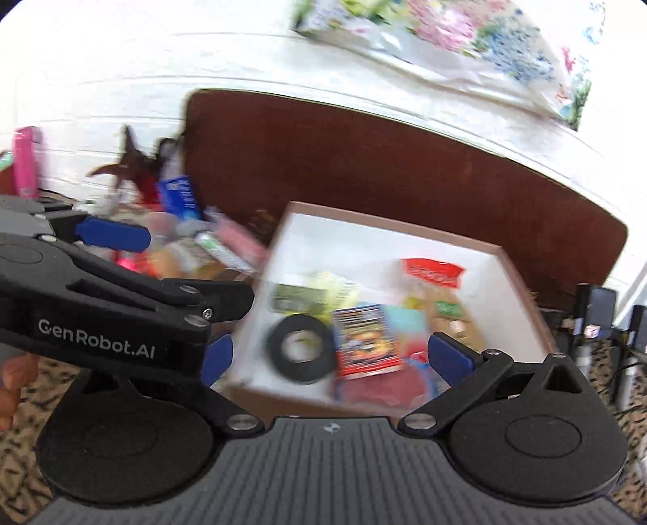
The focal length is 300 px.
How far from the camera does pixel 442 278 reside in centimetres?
40.2

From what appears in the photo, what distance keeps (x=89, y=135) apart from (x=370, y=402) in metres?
0.686

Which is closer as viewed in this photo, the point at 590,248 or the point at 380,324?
the point at 380,324

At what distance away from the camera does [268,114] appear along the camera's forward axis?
1.272 feet

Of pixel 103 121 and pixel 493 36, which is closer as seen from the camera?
pixel 493 36

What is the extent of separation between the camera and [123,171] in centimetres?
41.3

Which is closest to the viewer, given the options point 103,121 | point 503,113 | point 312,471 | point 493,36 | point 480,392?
point 312,471

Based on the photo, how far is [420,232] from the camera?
38.3 cm

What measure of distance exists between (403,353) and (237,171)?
0.354 metres

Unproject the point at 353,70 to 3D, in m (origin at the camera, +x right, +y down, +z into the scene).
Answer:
(0.028, -0.271, 0.359)

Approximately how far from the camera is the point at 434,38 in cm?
29.1

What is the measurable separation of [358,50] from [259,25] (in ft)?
0.500

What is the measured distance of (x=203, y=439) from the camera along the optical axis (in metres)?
0.048

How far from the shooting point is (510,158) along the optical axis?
15.60 inches

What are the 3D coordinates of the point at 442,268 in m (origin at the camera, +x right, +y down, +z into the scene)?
(0.154, 0.006, 0.405)

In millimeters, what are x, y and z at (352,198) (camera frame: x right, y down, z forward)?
(29, -97, 441)

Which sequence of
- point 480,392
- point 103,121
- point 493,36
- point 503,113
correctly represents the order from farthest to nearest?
point 103,121
point 503,113
point 493,36
point 480,392

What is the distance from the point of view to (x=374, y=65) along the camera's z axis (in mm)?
351

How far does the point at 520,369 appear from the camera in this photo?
0.075m

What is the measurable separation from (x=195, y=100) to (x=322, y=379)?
434 mm

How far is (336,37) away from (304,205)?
233mm

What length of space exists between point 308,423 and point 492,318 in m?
0.383

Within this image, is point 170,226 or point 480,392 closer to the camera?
point 480,392
